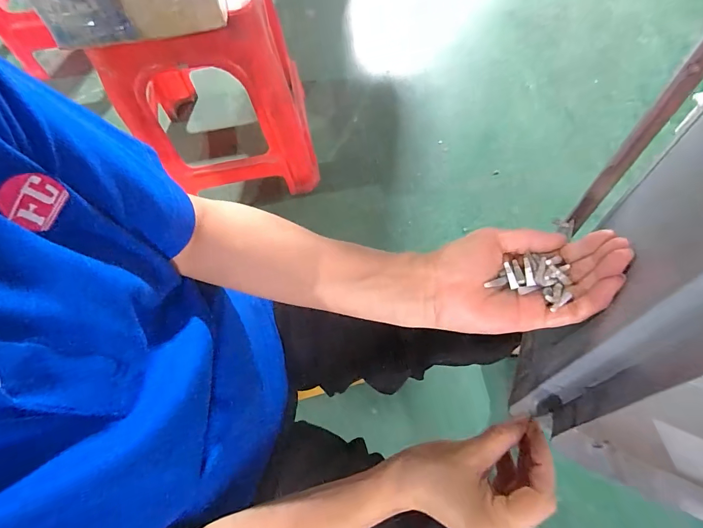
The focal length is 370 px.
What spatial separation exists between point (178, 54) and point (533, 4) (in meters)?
1.210

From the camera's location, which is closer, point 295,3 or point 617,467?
point 617,467

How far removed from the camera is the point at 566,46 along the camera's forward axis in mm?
1210

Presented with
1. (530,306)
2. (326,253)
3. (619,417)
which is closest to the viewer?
(530,306)

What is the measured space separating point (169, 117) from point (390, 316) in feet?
3.677

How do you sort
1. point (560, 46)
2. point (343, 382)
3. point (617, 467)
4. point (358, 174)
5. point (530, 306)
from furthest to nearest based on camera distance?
point (560, 46), point (358, 174), point (343, 382), point (617, 467), point (530, 306)

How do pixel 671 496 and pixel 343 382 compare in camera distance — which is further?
pixel 343 382

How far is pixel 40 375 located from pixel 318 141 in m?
1.000

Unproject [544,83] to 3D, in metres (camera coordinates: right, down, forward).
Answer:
(0.597, -0.560, 1.155)

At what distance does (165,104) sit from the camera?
1109mm

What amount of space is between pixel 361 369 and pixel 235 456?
0.202m

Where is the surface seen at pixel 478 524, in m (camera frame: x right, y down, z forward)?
(0.082, 0.169, 0.243)

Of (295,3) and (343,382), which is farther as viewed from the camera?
(295,3)

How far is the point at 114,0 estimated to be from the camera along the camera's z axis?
0.509m

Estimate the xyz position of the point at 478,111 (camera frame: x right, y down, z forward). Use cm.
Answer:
(38.2, -45.7, 112.3)

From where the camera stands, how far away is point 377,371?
0.493m

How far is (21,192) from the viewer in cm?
19.9

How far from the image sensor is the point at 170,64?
0.656 meters

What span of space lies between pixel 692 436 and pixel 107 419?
1.651 ft

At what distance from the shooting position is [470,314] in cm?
25.6

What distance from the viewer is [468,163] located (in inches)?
42.03

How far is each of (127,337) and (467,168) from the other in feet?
3.275

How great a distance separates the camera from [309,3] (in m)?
1.273
